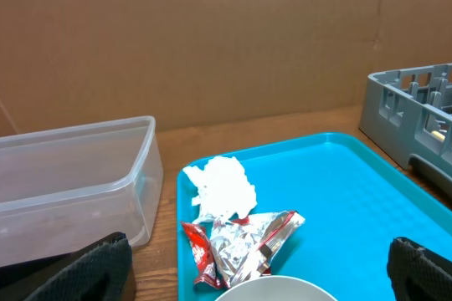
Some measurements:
What's the camera's distance to the red-and-silver wrapper?
Answer: 274 millimetres.
Where is the red-and-silver wrapper left-right relative to the gripper fingers, and how far?
Answer: Left 13 millimetres.
